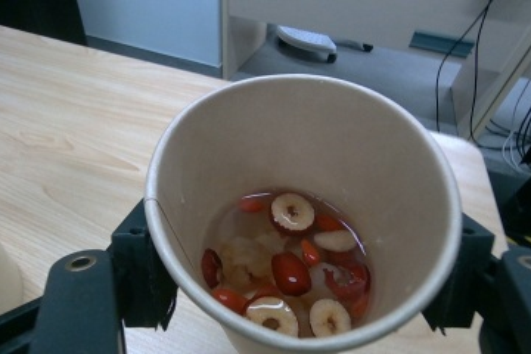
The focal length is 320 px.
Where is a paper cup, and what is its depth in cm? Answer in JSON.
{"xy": [298, 137], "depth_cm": 11.8}
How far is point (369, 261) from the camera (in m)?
0.109
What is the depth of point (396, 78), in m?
1.799
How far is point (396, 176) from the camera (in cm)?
9.3
